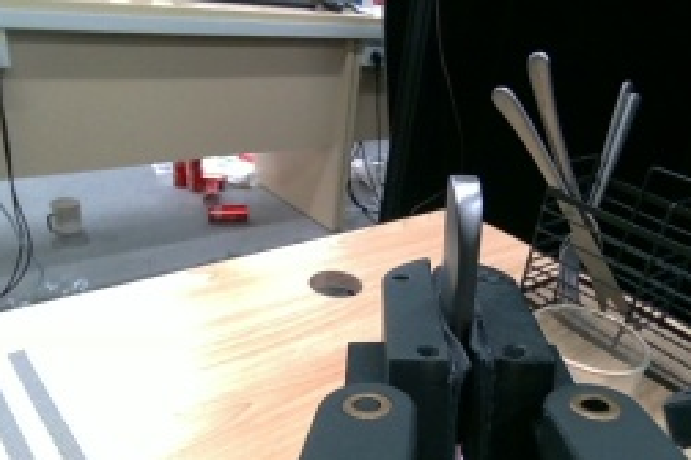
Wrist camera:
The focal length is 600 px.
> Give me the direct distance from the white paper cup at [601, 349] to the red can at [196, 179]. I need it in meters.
Roughly 2.236 metres
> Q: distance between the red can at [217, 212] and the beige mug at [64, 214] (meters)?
Roughly 0.493 metres
